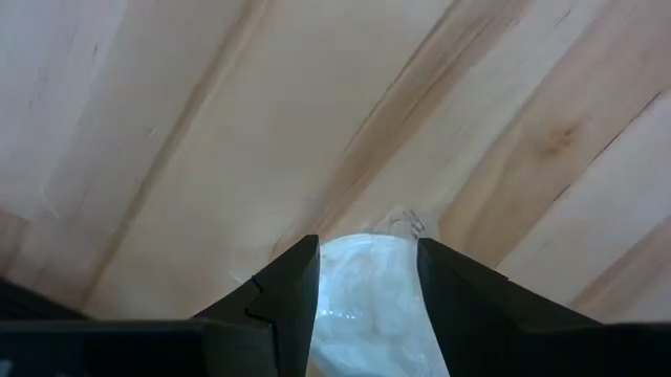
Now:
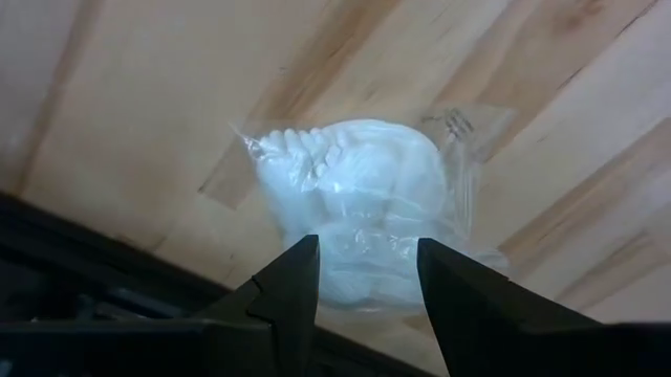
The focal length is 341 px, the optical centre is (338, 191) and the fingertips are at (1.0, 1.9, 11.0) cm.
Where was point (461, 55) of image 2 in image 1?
[461, 180]
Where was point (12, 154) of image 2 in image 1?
[83, 277]
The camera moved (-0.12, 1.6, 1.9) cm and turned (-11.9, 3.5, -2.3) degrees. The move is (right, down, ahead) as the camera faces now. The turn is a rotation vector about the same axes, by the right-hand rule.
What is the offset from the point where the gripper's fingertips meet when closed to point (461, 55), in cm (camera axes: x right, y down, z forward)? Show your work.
In image 1: (461, 180)
Lens distortion: small
With the camera's turn undone = (461, 180) rotated by (11.9, -3.5, 2.3) degrees = (443, 113)
Parallax in y = 113 − 55 = 58 px
Pixels from centre = 113 − 191 = -78 px
Depth = (focal length × move down − pixels from centre × move ahead) / parallax = (341 × 1.6 − (-78) × 1.9) / 58 = (545.6 − (-148.2)) / 58 = 693.8 / 58 = 12.0 cm
Right of the camera = (x − centre x) × depth / focal length = (461 − 338) × 12.0 / 341 = 4.3 cm
Down from the camera = (y − centre y) × depth / focal length = (55 − 191) × 12.0 / 341 = -4.8 cm
Offset = (right, down, depth) − fingertips = (4.3, -4.8, 12.0) − (1.0, 1.9, 11.0) = (3.3, -6.7, 1.0) cm
Between the fingers? no
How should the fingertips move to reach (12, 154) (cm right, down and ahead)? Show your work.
In image 1: (83, 277)
Lens distortion: small
With the camera's turn undone = (83, 277) rotated by (11.9, -3.5, 2.3) degrees = (55, 196)
Parallax in x = 55 − 12 = 43 px
Pixels from centre = 55 − 338 = -283 px
Depth = (focal length × move right − pixels from centre × move ahead) / parallax = (341 × (-0.12) − (-283) × 1.9) / 43 = (-40.92 − (-537.7)) / 43 = 496.78 / 43 = 11.6 cm
Right of the camera ≈ -11.3 cm
Down from the camera ≈ -1.3 cm
Offset = (right, down, depth) − fingertips = (-11.3, -1.3, 11.6) − (1.0, 1.9, 11.0) = (-12.3, -3.2, 0.6) cm
Between the fingers? no
